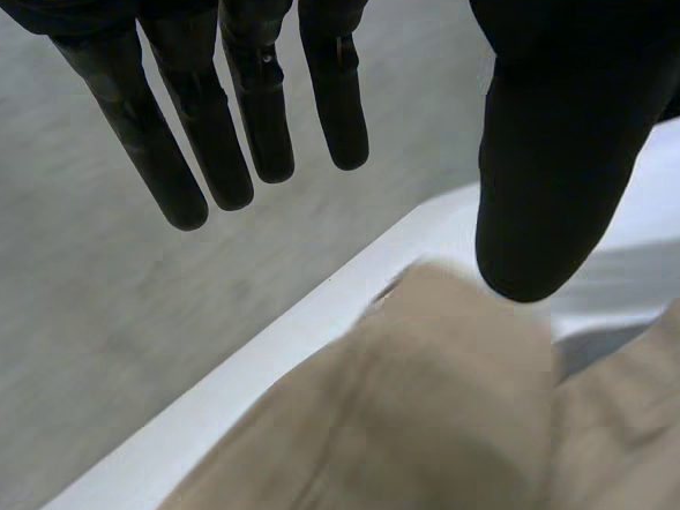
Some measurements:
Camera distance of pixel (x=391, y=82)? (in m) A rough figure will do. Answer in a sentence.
Pixel (x=391, y=82) lies at roughly 0.93 m from the camera.
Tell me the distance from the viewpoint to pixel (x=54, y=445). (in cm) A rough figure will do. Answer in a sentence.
The distance from the camera to pixel (x=54, y=445) is 51 cm.
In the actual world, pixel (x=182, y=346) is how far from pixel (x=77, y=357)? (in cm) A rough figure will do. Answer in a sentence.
distance from pixel (x=182, y=346) to pixel (x=77, y=357) is roughly 13 cm
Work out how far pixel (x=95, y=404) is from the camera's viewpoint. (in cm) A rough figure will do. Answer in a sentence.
From the lens, pixel (x=95, y=404) is about 54 cm away.
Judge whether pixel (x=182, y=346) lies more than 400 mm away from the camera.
Yep.
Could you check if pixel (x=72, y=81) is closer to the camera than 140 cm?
Yep.
